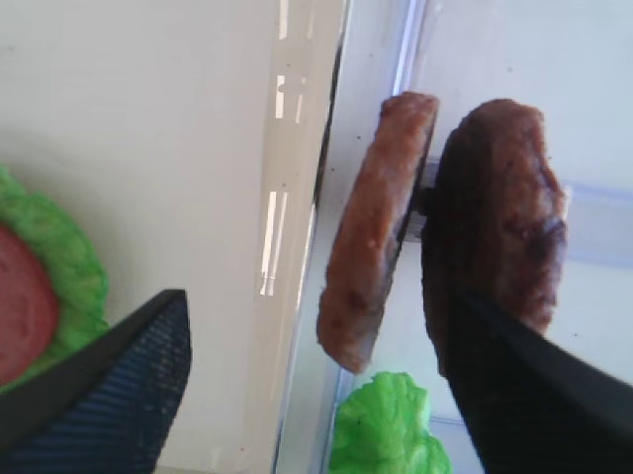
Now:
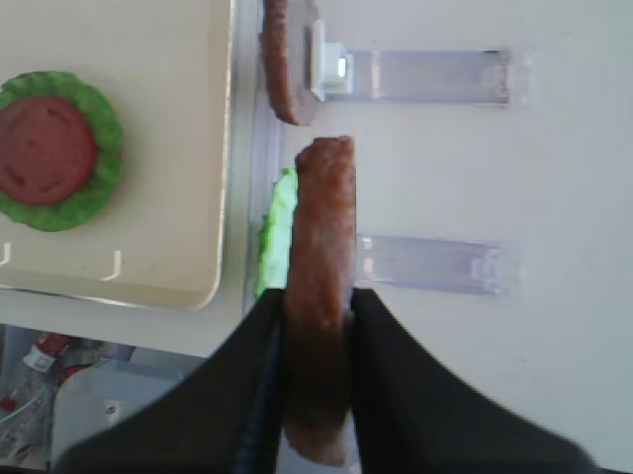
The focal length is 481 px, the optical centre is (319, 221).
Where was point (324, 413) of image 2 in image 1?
moved
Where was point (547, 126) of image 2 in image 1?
out of view
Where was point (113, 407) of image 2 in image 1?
hidden
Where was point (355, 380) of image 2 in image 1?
on the gripper
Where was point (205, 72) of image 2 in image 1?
[248, 170]
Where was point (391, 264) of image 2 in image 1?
hidden
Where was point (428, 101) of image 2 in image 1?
[606, 260]
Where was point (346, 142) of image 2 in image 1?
moved
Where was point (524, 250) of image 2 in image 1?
out of view
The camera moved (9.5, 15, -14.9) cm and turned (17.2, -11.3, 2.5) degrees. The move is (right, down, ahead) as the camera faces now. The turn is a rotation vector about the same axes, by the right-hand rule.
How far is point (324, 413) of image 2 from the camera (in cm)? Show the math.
In image 1: it moved, so can't triangulate
Estimated depth ≈ 10.1 cm
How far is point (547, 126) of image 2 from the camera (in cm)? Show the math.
In image 1: out of view, so can't triangulate
Estimated depth ≈ 30.7 cm
